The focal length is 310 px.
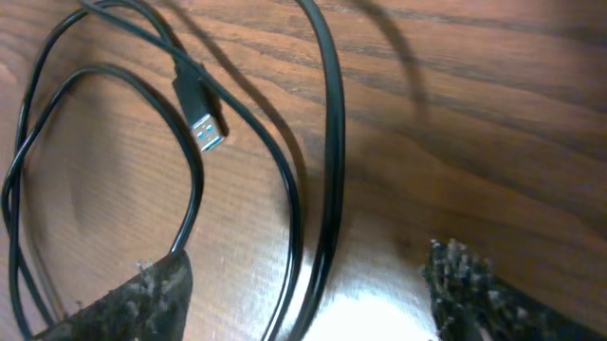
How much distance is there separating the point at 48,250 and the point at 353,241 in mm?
210

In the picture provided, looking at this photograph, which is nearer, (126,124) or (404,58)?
(404,58)

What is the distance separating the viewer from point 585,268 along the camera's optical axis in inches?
3.53

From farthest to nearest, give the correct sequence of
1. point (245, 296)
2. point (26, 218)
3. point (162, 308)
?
point (26, 218)
point (245, 296)
point (162, 308)

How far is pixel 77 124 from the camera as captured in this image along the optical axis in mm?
196

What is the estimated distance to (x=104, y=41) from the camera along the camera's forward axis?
18.7 cm

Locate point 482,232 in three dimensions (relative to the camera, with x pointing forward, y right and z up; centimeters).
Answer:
(10.1, 6.0, -2.1)

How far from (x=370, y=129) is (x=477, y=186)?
0.04 meters

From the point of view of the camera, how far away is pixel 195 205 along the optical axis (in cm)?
15.1

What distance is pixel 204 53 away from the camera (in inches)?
6.02

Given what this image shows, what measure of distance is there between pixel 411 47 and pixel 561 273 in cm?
8.7

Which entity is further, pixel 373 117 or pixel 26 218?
pixel 26 218

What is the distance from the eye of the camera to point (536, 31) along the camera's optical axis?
0.10 meters

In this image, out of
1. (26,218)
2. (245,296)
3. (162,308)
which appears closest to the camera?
(162,308)

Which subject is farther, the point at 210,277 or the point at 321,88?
the point at 210,277

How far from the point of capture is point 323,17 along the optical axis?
0.416 feet

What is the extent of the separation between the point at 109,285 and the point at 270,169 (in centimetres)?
12.7

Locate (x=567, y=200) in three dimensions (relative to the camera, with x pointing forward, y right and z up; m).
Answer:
(0.092, 0.080, -0.009)

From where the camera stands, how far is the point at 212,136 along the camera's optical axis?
0.14 meters

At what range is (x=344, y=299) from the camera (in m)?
0.12

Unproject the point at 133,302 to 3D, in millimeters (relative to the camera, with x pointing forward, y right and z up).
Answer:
(66, -36, -29)

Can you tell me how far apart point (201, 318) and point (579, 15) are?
18.6cm

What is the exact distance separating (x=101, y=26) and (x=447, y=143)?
8.23 inches
